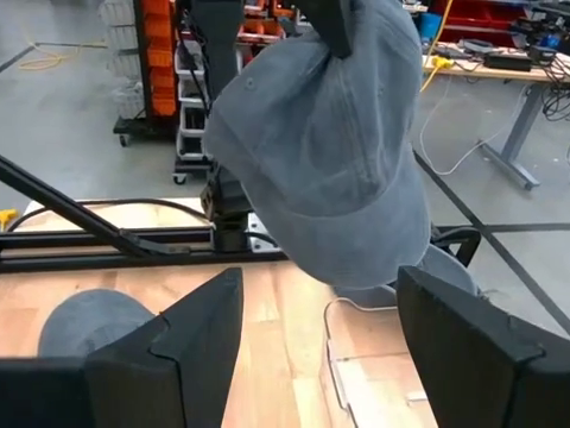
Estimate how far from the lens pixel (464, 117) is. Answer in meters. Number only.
3.63
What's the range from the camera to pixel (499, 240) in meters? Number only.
2.17
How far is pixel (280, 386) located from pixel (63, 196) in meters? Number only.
0.38
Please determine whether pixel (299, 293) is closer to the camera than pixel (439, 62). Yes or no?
Yes
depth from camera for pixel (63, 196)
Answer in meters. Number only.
0.52
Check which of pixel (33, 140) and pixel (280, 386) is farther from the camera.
pixel (33, 140)
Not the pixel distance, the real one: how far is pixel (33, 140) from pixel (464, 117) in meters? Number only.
3.59
